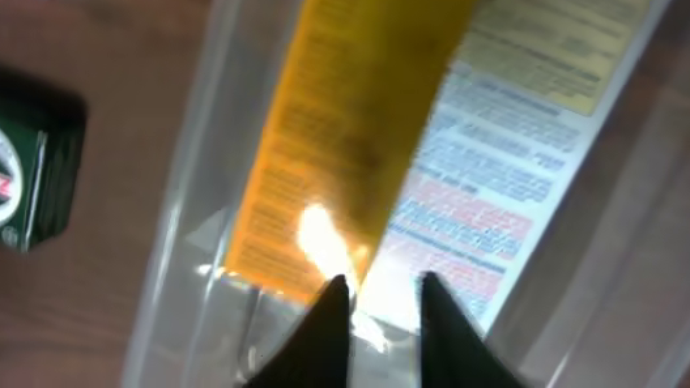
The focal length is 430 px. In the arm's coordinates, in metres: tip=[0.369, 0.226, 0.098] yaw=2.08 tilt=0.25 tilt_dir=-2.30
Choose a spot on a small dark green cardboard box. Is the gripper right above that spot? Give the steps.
Small dark green cardboard box: at (26, 115)
Going straight down, the gripper lands at: (401, 201)
Error right in the image ≈ -0.175 m
Error up in the image ≈ 0.030 m
Image right, in the arm's axes = (cos(yaw), sin(yaw)) = (cos(2.08), sin(2.08)) = (-0.487, 0.873)
Image up, in the arm's axes = (-sin(yaw), cos(yaw)) = (-0.873, -0.487)
Move = error right × image right + error up × image up = -0.175 × (-0.487, 0.873) + 0.030 × (-0.873, -0.487) = (0.059, -0.167) m
New position = tip + move = (0.369, 0.226) + (0.059, -0.167) = (0.428, 0.059) m
Distance to move = √(0.059² + (-0.167)²) = 0.177 m
Lined up (within 0.02 m)? 0.177 ≥ 0.02, so no
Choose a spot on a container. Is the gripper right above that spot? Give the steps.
Container: at (639, 216)
Going straight down, the gripper lands at: (401, 201)
Error right in the image ≈ 0.109 m
Error up in the image ≈ -0.015 m
Image right, in the arm's axes = (cos(yaw), sin(yaw)) = (cos(2.08), sin(2.08)) = (-0.487, 0.873)
Image up, in the arm's axes = (-sin(yaw), cos(yaw)) = (-0.873, -0.487)
Move = error right × image right + error up × image up = 0.109 × (-0.487, 0.873) + (-0.015) × (-0.873, -0.487) = (-0.040, 0.102) m
New position = tip + move = (0.369, 0.226) + (-0.040, 0.102) = (0.329, 0.328) m
Distance to move = √((-0.040)² + 0.102²) = 0.110 m
Lined up (within 0.02 m)? 0.110 ≥ 0.02, so no
